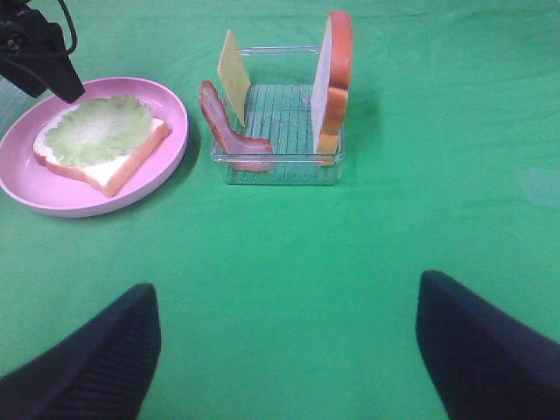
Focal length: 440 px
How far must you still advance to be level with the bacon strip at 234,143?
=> 36.0 centimeters
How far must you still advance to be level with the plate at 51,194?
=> 34.4 centimeters
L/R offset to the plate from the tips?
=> 23.8 centimeters to the left
